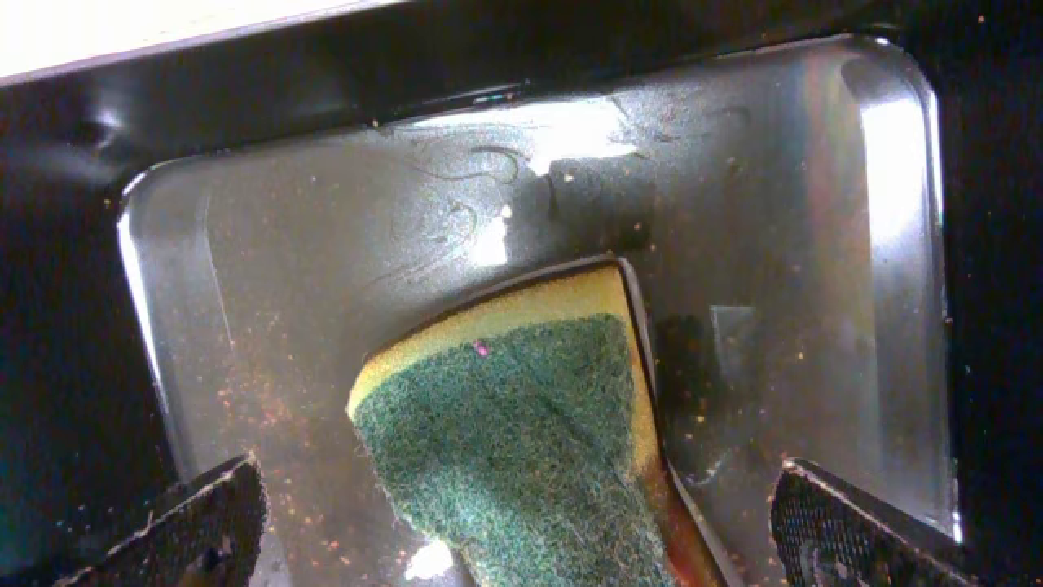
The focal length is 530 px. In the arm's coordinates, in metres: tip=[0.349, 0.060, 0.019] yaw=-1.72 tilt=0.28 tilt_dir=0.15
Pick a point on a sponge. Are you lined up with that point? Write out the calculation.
Sponge: pixel (501, 406)
Where the gripper would land: (515, 485)
Offset right in the picture ≈ -0.002 m
Offset up in the picture ≈ 0.015 m
Picture right, in the arm's axes = (cos(yaw), sin(yaw)) = (cos(-1.72), sin(-1.72)) = (-0.149, -0.989)
Picture up, in the arm's axes = (-sin(yaw), cos(yaw)) = (0.989, -0.149)
Move = offset right × picture right + offset up × picture up = -0.002 × (-0.149, -0.989) + 0.015 × (0.989, -0.149) = (0.015, 0.000) m
Target = tip + move = (0.349, 0.060) + (0.015, 0.000) = (0.364, 0.060) m
Length of the move = √(0.015² + 0.000²) = 0.015 m
Lined up (within 0.02 m)? 0.015 < 0.02, so yes
